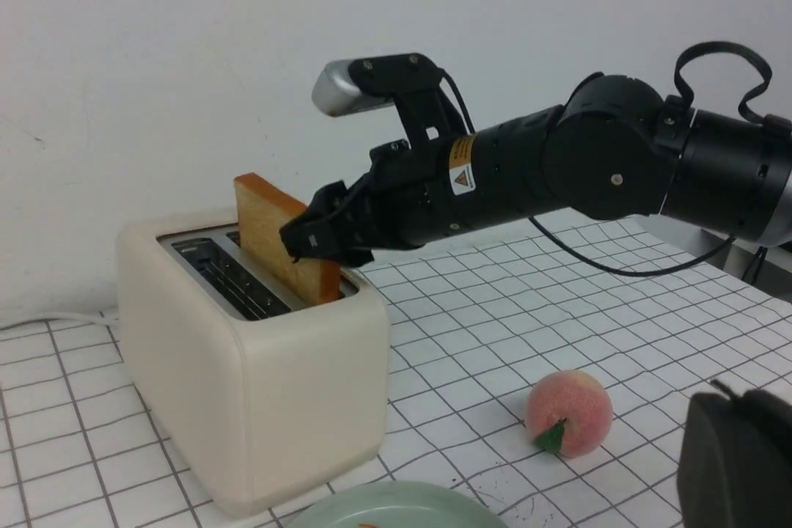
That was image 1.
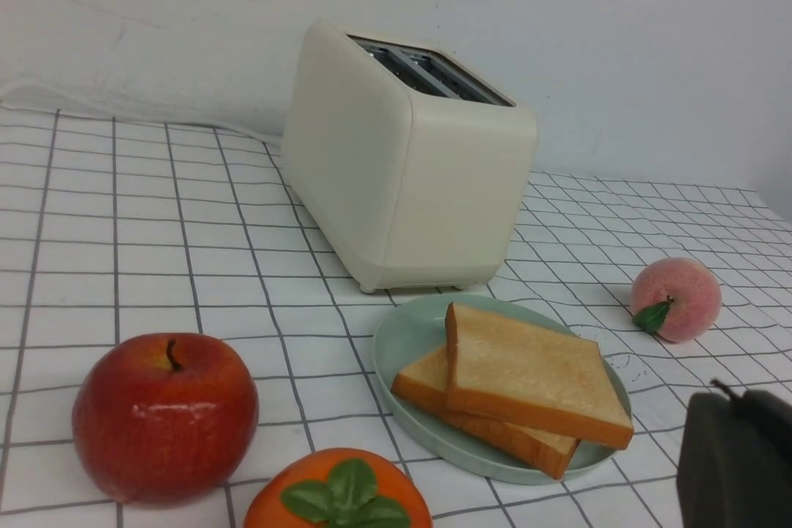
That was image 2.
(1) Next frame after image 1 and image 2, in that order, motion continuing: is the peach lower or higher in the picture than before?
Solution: higher
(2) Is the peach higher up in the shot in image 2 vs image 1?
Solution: yes
